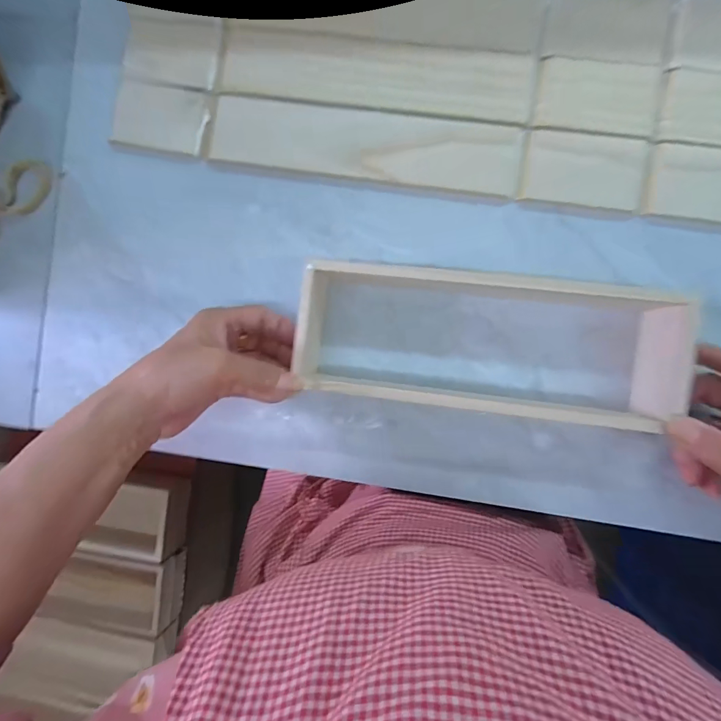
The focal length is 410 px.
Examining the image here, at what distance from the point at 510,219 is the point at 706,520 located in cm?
29.4

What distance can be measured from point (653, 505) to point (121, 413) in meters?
0.409

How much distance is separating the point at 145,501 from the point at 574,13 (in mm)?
706

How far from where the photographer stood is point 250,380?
0.291 m

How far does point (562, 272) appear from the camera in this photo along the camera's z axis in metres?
0.343

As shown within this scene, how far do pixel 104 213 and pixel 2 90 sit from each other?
0.149 meters

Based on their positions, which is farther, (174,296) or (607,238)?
(174,296)

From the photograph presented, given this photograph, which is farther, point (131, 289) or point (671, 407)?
point (131, 289)

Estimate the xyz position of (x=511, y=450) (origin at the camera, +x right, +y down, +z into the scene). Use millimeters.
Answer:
(130, 77, 356)

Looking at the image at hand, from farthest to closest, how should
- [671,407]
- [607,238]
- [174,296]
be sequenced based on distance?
[174,296]
[607,238]
[671,407]

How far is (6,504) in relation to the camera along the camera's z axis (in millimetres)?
236

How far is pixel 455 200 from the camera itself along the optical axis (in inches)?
14.21

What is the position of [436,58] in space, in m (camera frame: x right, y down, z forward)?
(0.065, -0.257, 0.351)

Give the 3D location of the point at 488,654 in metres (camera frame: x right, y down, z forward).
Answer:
(0.048, 0.110, 0.154)

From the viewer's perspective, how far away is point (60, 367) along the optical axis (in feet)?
1.333

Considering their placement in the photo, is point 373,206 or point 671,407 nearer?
point 671,407

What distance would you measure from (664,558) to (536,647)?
0.826 metres

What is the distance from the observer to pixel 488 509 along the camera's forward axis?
372 millimetres

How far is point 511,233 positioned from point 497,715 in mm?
323

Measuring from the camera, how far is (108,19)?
1.323ft

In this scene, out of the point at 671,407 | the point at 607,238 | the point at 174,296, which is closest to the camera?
the point at 671,407

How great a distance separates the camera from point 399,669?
0.149 m

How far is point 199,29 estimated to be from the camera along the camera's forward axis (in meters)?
0.375
